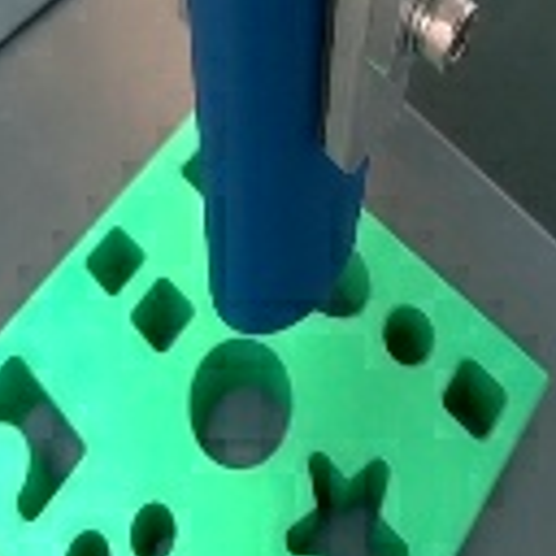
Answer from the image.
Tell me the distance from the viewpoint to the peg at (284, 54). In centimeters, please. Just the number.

11.8

